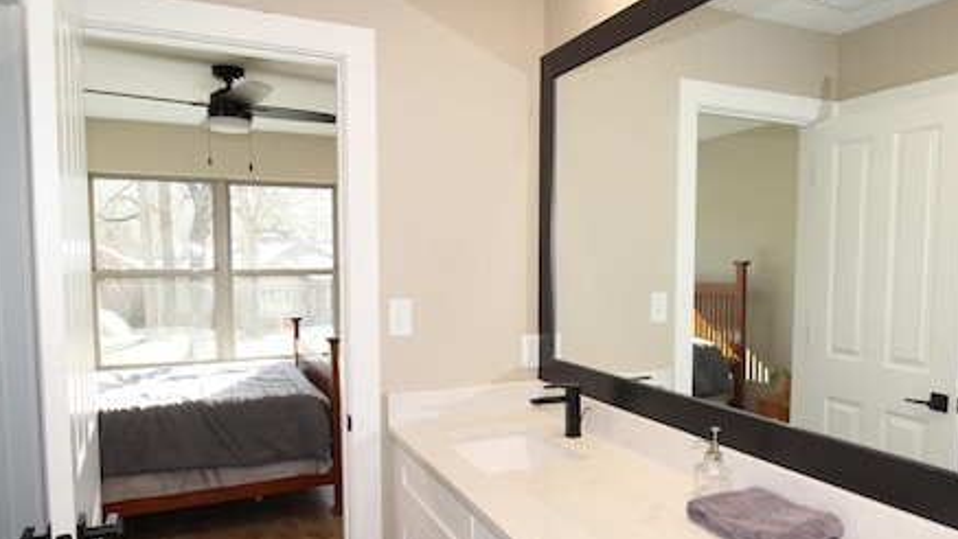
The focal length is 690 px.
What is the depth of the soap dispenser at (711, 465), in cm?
150.9
